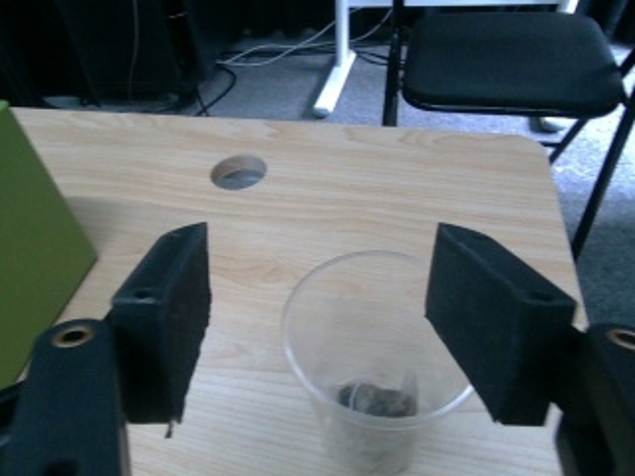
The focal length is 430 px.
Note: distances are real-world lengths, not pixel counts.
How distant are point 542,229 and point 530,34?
30.44 inches

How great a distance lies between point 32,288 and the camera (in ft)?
0.81

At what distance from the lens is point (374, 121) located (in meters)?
1.50

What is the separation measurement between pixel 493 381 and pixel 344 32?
5.878 ft

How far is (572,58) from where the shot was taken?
0.83 metres

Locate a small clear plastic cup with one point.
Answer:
(378, 361)

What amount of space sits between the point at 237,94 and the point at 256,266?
1571 mm

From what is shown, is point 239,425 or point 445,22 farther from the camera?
point 445,22

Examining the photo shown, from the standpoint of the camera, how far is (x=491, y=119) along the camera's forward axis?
1422 millimetres

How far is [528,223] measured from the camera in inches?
12.40

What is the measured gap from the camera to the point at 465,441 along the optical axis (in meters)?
0.21

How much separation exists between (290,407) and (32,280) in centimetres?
17.2

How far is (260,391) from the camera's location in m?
0.23

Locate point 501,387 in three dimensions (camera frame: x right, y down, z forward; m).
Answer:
(0.032, 0.026, 0.078)

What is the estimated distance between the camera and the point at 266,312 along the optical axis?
0.887 feet

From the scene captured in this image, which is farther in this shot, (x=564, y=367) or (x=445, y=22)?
(x=445, y=22)

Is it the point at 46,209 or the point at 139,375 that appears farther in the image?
the point at 46,209

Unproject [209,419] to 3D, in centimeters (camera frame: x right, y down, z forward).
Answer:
(-5.8, 9.7, 22.4)
